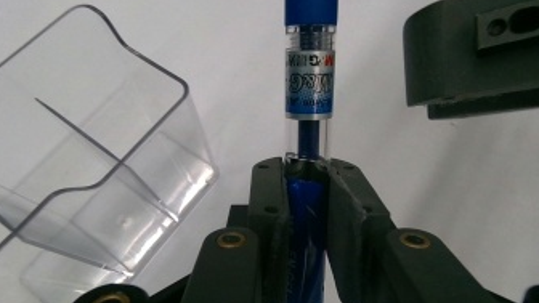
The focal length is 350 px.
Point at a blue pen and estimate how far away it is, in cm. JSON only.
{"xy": [308, 302], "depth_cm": 11.1}
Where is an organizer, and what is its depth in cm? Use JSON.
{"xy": [74, 153], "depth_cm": 23.3}
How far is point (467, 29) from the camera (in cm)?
7.9
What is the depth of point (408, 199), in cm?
22.4
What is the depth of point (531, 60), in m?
0.074
